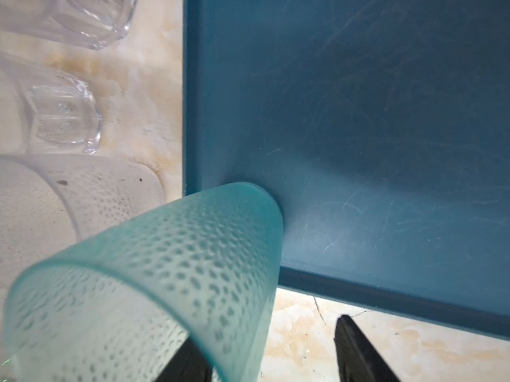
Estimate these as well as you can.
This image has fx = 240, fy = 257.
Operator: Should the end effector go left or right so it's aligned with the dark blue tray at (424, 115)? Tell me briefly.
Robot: I'd say right.
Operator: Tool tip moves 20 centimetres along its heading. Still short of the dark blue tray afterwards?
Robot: No
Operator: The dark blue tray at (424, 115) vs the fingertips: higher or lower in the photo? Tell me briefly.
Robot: In the photo, the dark blue tray at (424, 115) appears higher than the fingertips.
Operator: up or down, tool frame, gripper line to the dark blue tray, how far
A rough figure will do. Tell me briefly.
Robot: A correction of 6 centimetres up.
